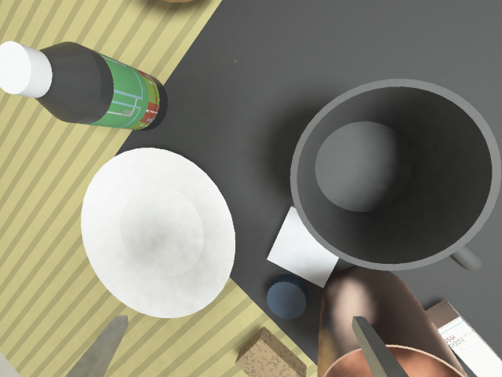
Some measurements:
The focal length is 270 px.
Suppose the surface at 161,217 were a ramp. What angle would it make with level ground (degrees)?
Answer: 0 deg
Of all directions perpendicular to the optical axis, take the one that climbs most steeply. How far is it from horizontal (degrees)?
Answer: 17 deg
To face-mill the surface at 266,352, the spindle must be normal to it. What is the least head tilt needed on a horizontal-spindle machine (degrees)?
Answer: 89 deg
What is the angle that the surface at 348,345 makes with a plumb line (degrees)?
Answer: 0 deg
